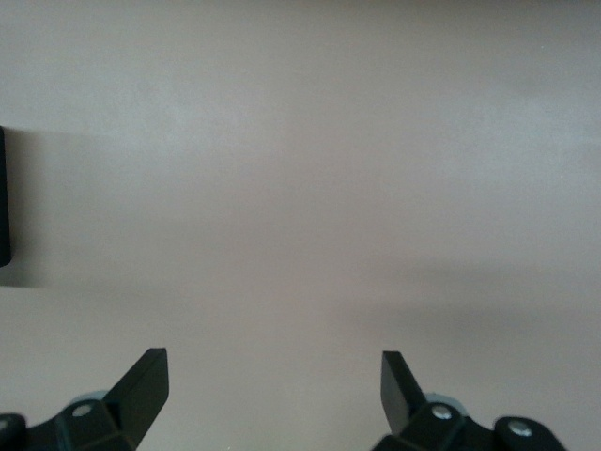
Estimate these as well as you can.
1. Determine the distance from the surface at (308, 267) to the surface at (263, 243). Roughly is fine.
Approx. 0.08m.
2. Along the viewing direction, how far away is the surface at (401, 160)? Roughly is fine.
Approx. 0.56m.
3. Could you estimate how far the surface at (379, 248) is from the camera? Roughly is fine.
Approx. 0.58m.
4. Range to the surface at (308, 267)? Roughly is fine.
Approx. 0.58m.
